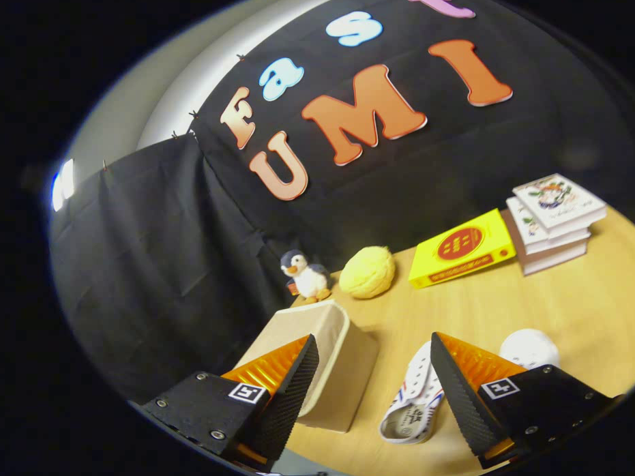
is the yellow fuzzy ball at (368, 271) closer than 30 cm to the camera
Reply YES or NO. NO
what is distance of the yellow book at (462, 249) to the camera Around 46.6 cm.
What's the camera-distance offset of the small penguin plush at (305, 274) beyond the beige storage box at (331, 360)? Just about 49.4 cm.
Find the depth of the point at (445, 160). That's 57.9 cm.
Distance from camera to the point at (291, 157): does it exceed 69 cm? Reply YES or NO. YES
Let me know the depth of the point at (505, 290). I'd estimate 32.7 cm.
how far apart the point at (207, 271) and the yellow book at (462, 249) Estimated: 109.9 cm.
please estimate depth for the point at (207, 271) 104.2 cm, roughly.
